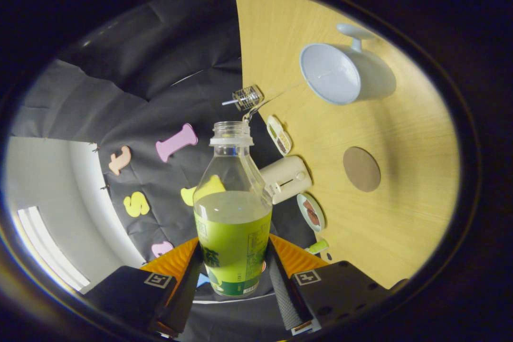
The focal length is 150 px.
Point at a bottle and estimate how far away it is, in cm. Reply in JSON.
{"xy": [231, 197], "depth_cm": 9.6}
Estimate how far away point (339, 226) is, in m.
0.494
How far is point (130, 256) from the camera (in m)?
1.025
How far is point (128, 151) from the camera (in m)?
0.895
